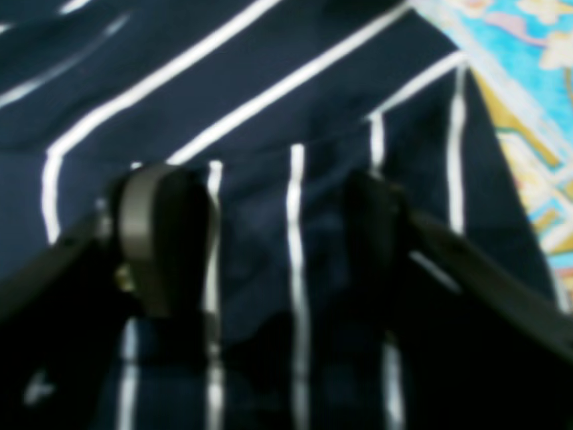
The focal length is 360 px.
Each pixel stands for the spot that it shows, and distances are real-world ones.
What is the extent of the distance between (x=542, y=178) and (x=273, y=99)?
9.4 centimetres

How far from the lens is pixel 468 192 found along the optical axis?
0.407 feet

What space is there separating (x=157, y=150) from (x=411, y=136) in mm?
84

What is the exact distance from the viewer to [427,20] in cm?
12.5

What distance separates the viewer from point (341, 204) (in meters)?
0.120

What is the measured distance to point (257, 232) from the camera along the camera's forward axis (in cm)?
11.6

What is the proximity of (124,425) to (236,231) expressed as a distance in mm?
67

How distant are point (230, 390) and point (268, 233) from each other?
1.94 inches

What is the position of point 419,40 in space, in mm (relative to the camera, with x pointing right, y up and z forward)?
(44, 58, 124)

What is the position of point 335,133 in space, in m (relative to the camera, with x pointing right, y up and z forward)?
(0.016, 0.027, 0.121)

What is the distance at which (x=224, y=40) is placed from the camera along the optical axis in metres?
0.119

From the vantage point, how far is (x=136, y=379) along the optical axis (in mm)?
109

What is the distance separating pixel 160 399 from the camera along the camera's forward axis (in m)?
0.109

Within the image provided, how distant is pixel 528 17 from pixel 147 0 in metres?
0.133

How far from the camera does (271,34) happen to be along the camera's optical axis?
12.1 cm

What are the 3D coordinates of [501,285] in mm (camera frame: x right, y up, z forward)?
(39, -13, 71)

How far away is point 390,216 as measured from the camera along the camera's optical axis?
8.8cm

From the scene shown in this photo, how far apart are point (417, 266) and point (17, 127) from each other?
0.417 ft
